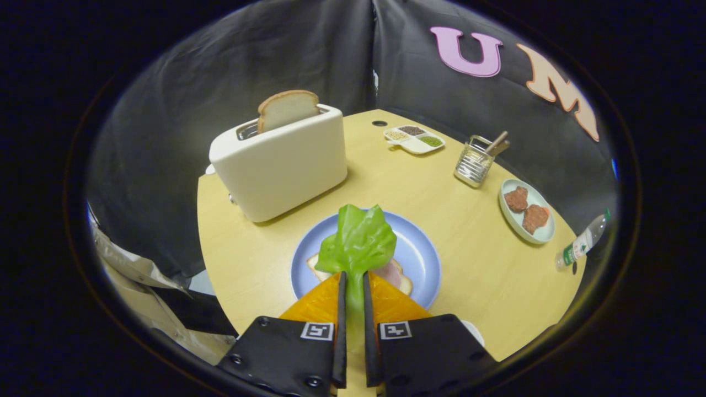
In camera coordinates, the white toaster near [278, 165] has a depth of twenty-three centimetres.
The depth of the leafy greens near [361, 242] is sixteen centimetres.
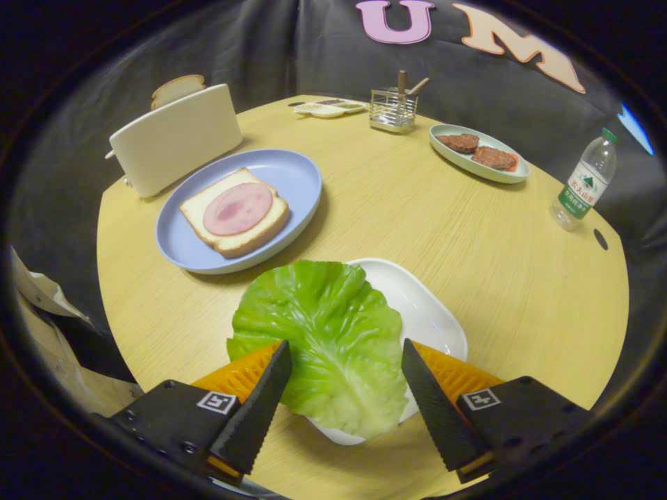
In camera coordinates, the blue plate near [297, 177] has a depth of twenty-seven centimetres.
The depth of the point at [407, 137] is thirty-seven centimetres.
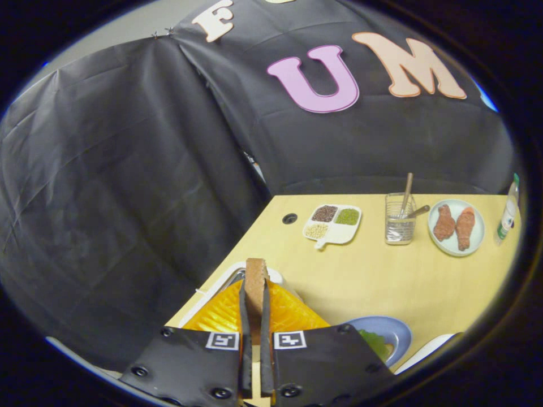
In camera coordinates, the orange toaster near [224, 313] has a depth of eight centimetres.
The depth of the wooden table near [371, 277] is thirty-four centimetres.
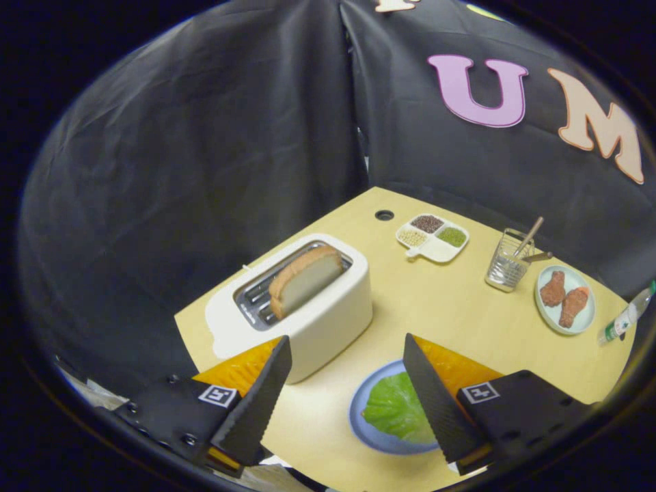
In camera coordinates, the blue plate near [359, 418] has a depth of twenty-two centimetres.
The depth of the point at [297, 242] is thirty-three centimetres.
